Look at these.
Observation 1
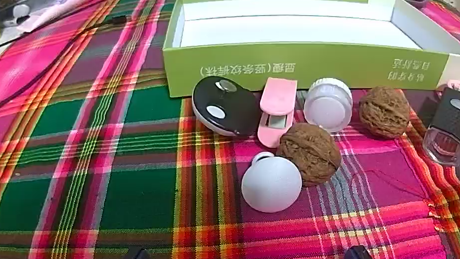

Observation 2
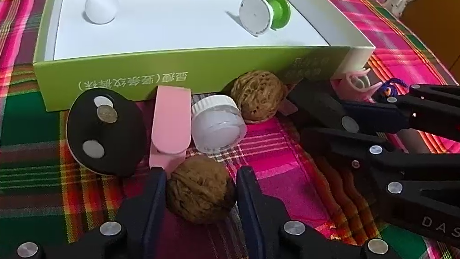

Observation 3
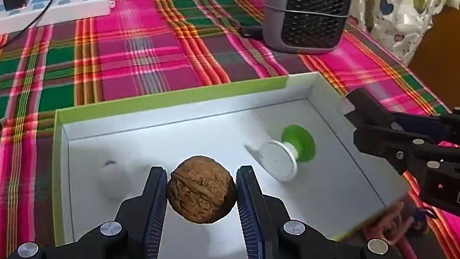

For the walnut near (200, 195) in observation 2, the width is 3 cm.
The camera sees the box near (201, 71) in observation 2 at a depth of 15 cm.
